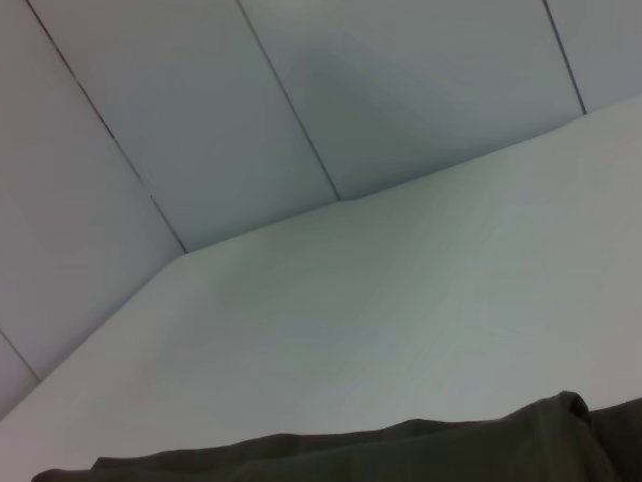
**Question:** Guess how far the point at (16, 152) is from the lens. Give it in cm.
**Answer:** approximately 104.2 cm

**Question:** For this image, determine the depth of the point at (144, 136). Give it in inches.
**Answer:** approximately 46.0 in

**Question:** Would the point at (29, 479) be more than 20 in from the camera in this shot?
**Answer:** yes

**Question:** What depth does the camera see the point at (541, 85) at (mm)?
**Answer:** approximately 881 mm

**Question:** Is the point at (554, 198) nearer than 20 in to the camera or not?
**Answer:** no

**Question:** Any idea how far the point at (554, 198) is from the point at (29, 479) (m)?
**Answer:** approximately 0.636 m

